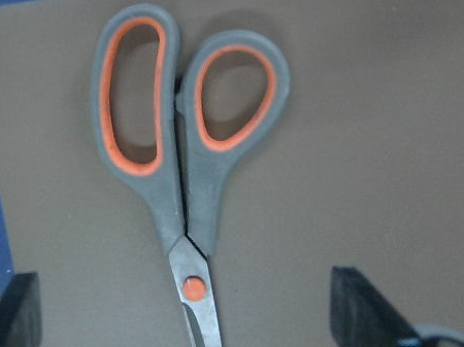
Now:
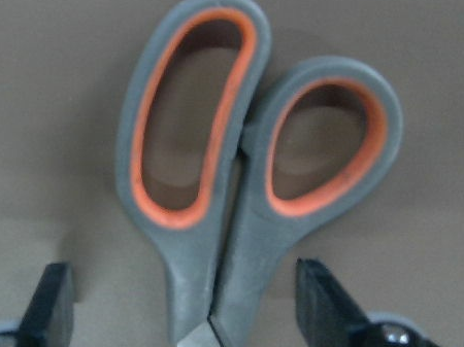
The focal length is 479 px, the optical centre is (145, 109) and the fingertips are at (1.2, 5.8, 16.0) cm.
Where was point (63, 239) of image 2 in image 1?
[76, 199]
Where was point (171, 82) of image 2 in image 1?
[123, 74]
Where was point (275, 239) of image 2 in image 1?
[215, 169]
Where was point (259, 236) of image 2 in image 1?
[203, 169]
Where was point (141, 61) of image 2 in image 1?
[93, 66]
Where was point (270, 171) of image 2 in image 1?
[201, 122]
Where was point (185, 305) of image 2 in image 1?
[165, 228]
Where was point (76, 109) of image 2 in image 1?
[62, 107]
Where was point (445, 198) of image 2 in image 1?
[336, 114]
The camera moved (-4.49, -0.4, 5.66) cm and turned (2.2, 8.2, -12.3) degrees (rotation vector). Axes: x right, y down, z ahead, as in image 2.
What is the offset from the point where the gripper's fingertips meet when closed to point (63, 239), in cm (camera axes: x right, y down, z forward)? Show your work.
In image 1: (76, 199)
Lens distortion: small
With the camera's turn undone = (76, 199) rotated by (-2.2, -8.2, 12.3) degrees = (-17, 196)
Parallax in x = -17 − 63 = -80 px
Pixels from centre = -17 − 145 = -162 px
Depth = (focal length × move right − pixels from centre × move ahead) ÷ parallax = (479 × (-4.49) − (-162) × 5.66) ÷ (-80) = (-2150.71 − (-916.92)) ÷ (-80) = -1233.79 ÷ (-80) = 15.4 cm
Right of the camera = (x − centre x) × depth ÷ focal length = (63 − 145) × 15.4 ÷ 479 = -2.6 cm
Down from the camera = (y − centre y) × depth ÷ focal length = (239 − 109) × 15.4 ÷ 479 = 4.2 cm
From the fingertips = (right, down, depth) − fingertips = (-2.6, 4.2, 15.4) − (1.2, 5.8, 16.0) = (-3.8, -1.6, -0.6) cm
Is that point where the fingertips would close? maybe
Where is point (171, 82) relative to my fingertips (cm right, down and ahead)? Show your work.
In image 1: (123, 74)
Lens distortion: small
With the camera's turn undone = (123, 74) rotated by (-2.2, -8.2, 12.3) degrees = (60, 81)
Parallax in x = 60 − 171 = -111 px
Pixels from centre = 60 − 145 = -85 px
Depth = (focal length × move right − pixels from centre × move ahead) ÷ parallax = (479 × (-4.49) − (-85) × 5.66) ÷ (-111) = (-2150.71 − (-481.1)) ÷ (-111) = -1669.61 ÷ (-111) = 15.0 cm
Right of the camera = (x − centre x) × depth ÷ focal length = (171 − 145) × 15.0 ÷ 479 = 0.8 cm
Down from the camera = (y − centre y) × depth ÷ focal length = (82 − 109) × 15.0 ÷ 479 = -0.8 cm
From the fingertips = (right, down, depth) − fingertips = (0.8, -0.8, 15.0) − (1.2, 5.8, 16.0) = (-0.4, -6.6, -1.0) cm
Is that point where the fingertips would close? no
